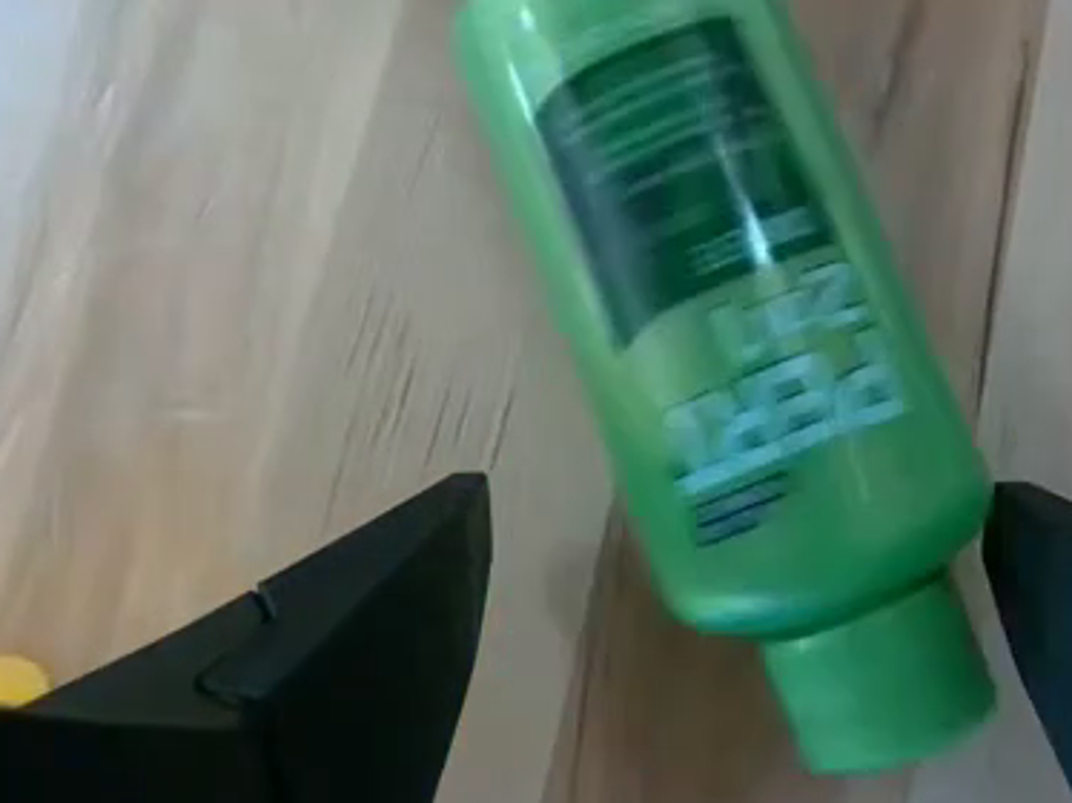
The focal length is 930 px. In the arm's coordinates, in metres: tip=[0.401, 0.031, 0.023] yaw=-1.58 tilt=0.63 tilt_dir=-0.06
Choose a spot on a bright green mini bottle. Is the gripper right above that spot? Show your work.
Bright green mini bottle: pixel (801, 471)
Spot straight below the gripper: (741, 538)
Error right in the image ≈ 0.004 m
Error up in the image ≈ 0.004 m
Image right, in the arm's axes = (cos(yaw), sin(yaw)) = (cos(-1.58), sin(-1.58)) = (-0.009, -1.000)
Image up, in the arm's axes = (-sin(yaw), cos(yaw)) = (1.000, -0.009)
Move = error right × image right + error up × image up = 0.004 × (-0.009, -1.000) + 0.004 × (1.000, -0.009) = (0.004, -0.004) m
Target = tip + move = (0.401, 0.031) + (0.004, -0.004) = (0.405, 0.027) m
Length of the move = √(0.004² + (-0.004)²) = 0.006 m
Lined up (within 0.02 m)? 0.006 < 0.02, so yes
